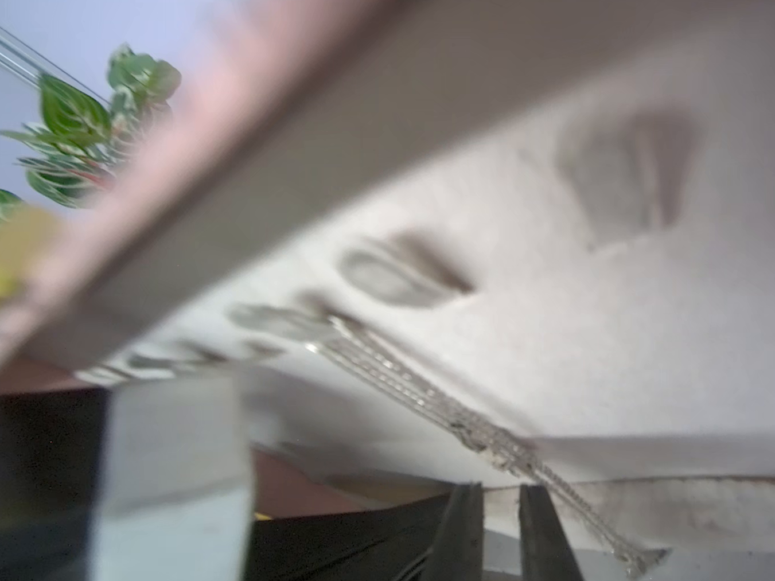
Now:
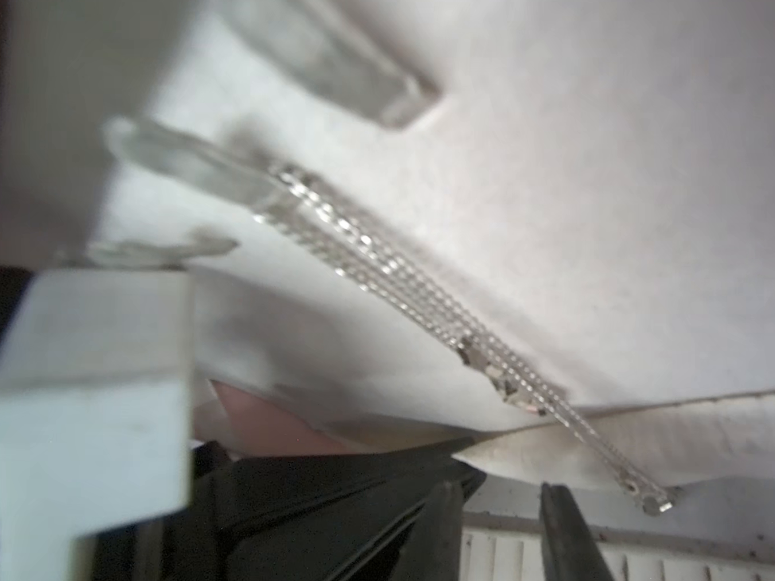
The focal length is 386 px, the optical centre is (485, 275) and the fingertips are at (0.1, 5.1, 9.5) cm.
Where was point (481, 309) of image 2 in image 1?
[487, 407]
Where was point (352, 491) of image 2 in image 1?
[357, 550]
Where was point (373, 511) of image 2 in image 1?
[379, 567]
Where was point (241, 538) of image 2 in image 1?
out of view
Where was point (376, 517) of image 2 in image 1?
[383, 572]
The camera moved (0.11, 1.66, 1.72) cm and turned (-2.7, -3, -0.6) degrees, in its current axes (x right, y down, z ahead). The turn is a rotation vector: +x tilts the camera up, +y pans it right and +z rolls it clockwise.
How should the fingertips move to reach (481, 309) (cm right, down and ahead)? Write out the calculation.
In image 1: (487, 407)
Lens distortion: small, but non-square pixels can throw off triangulation
Depth by eye: about 8.3 cm
Right of the camera = (x - centre x) * depth / focal length = (481 - 485) * 8.3 / 386 = -0.1 cm
Down from the camera = (y - centre y) * depth / focal length = (309 - 275) * 8.3 / 386 = 0.7 cm
From the fingertips = (right, down, depth) - fingertips = (-0.1, 0.7, 8.3) - (0.1, 5.1, 9.5) = (-0.2, -4.4, -1.2) cm
If I closed now, would that point be between the fingertips? no
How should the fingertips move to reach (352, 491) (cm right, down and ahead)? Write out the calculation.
In image 1: (357, 550)
Lens distortion: small, but non-square pixels can throw off triangulation
Depth by eye: about 13.3 cm
Right of the camera: about -4.6 cm
Down from the camera: about 7.0 cm
From the fingertips = (right, down, depth) - fingertips = (-4.6, 7.0, 13.3) - (0.1, 5.1, 9.5) = (-4.7, 1.9, 3.8) cm
If I closed now, would that point be between the fingertips? no
